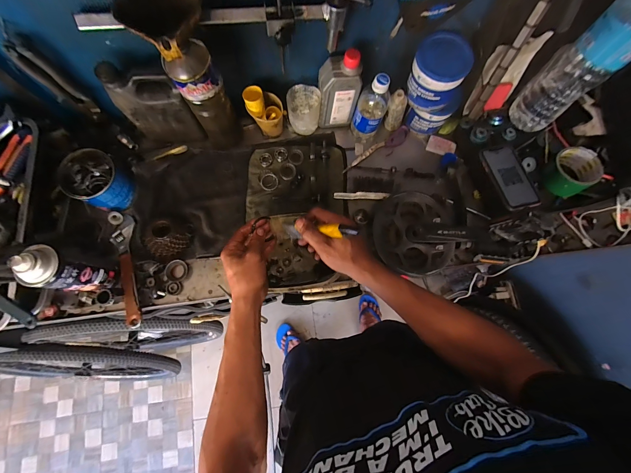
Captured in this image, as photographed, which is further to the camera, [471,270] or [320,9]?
[471,270]

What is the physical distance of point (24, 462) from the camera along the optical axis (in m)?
1.186

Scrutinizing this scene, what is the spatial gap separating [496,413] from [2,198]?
78.6cm

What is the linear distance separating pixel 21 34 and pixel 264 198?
450mm

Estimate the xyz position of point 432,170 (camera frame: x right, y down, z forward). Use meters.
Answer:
(0.279, -0.157, 0.658)

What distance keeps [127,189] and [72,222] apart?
0.402ft

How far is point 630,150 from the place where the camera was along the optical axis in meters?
0.535

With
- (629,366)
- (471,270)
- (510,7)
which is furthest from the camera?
(471,270)

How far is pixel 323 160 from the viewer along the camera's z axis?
0.635 metres

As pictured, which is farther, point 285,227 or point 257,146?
point 257,146

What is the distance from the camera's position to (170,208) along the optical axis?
0.606 m

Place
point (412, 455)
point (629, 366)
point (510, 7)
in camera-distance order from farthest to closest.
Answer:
point (629, 366)
point (510, 7)
point (412, 455)

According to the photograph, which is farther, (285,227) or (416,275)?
(416,275)

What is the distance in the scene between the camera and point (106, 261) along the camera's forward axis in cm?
57.7

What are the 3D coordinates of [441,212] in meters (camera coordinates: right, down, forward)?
(0.268, -0.051, 0.592)

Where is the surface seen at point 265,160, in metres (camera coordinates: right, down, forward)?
(-0.114, -0.176, 0.638)

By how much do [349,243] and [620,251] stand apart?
0.793 m

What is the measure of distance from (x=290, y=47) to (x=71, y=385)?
1705 millimetres

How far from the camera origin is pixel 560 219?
0.636m

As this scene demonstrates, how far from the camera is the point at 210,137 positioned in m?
0.624

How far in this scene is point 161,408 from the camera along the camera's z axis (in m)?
1.283

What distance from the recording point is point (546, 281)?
911 millimetres

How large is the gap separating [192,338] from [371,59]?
1.300 meters
